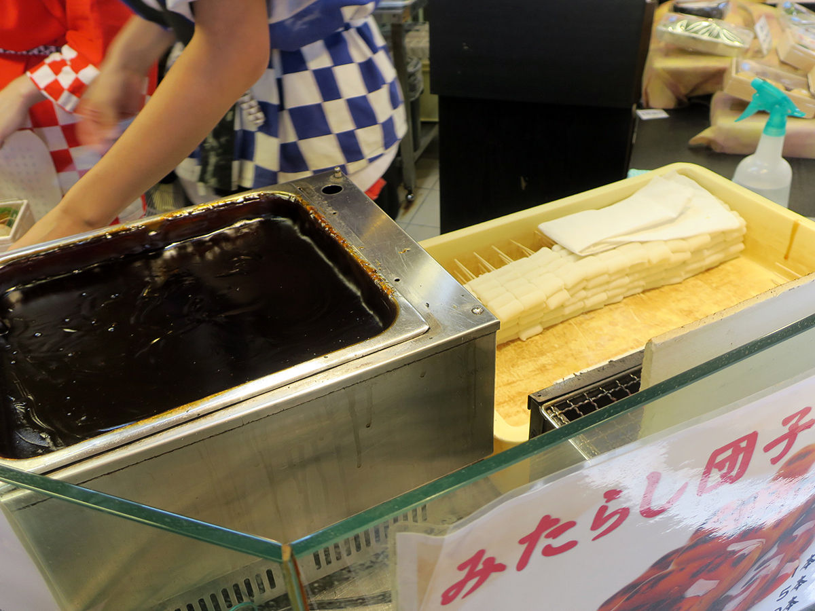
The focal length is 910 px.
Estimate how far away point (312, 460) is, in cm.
101.2
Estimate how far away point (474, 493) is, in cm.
78.7
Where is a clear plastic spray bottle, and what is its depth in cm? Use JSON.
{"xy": [769, 146], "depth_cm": 155.3}
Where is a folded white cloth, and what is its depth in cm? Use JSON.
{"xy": [644, 217], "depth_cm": 146.8}
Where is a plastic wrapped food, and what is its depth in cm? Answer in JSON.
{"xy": [704, 34], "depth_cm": 212.9}
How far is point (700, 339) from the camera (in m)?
0.94
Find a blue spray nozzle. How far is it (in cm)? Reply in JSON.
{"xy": [771, 106], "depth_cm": 152.2}
